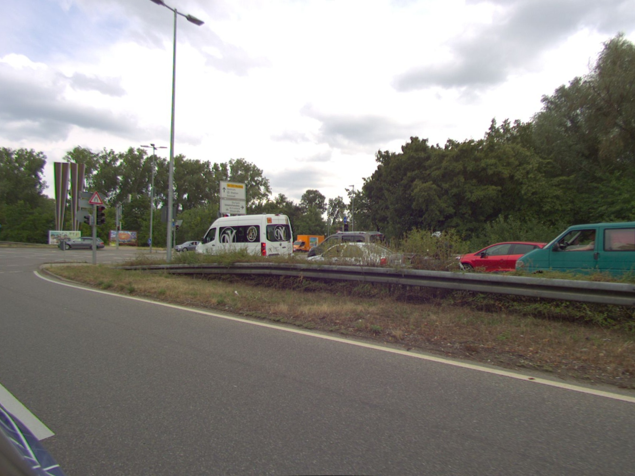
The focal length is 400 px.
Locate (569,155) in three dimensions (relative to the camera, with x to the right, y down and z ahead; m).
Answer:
(22.29, -7.10, 34.08)

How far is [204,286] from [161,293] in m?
2.26

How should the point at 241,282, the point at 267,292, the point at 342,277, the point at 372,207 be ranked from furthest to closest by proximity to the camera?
the point at 372,207 → the point at 241,282 → the point at 267,292 → the point at 342,277

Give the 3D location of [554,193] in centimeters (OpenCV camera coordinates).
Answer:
(1948, -357, 3176)

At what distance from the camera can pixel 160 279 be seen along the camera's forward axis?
1420cm

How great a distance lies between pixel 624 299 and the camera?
206 inches

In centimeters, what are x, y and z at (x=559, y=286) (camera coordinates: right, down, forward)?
(362, 71, 579)

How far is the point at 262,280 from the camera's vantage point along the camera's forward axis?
11.0 metres

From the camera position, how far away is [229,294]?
9978 millimetres

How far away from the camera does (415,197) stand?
1455 inches

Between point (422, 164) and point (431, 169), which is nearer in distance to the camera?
point (431, 169)

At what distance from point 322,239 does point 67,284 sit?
30.7 feet

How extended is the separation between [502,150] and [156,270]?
3048cm

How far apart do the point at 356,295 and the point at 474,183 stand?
2928 centimetres

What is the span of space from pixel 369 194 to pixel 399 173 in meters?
10.2

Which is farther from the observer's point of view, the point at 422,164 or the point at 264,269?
the point at 422,164

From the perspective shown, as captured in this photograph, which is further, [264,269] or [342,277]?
[264,269]

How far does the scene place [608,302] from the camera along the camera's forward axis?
5356 mm

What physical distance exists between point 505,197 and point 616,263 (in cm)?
3017

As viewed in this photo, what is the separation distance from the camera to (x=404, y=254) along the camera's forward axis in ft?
27.5

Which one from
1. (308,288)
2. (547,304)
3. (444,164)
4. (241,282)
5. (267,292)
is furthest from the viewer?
(444,164)

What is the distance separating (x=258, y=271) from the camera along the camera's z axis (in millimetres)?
10933

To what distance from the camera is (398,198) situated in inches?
1482
